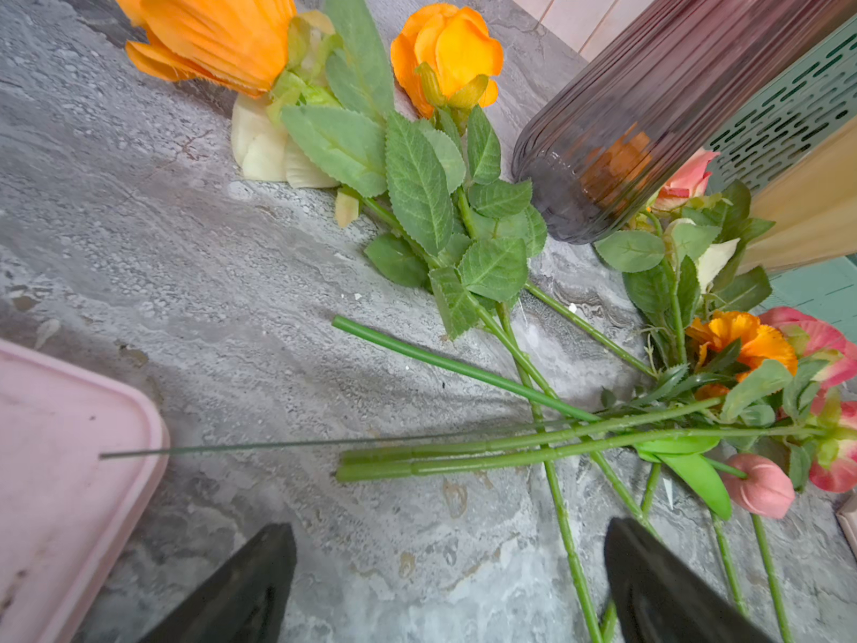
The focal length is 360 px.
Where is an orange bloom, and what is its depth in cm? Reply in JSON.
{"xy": [220, 41], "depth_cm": 12.0}
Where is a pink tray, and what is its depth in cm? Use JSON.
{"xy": [42, 510], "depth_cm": 8.4}
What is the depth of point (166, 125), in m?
0.162
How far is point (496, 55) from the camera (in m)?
0.208
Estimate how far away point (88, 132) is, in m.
0.145
